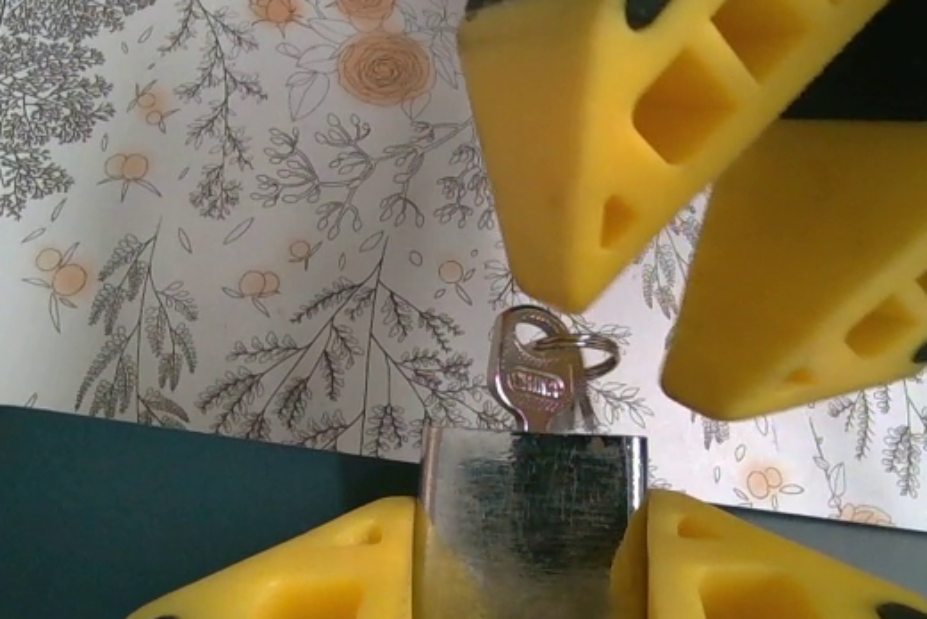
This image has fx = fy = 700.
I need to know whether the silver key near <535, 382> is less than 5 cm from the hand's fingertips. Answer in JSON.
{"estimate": true}
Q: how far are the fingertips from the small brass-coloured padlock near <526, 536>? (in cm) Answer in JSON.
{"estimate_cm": 1.1}
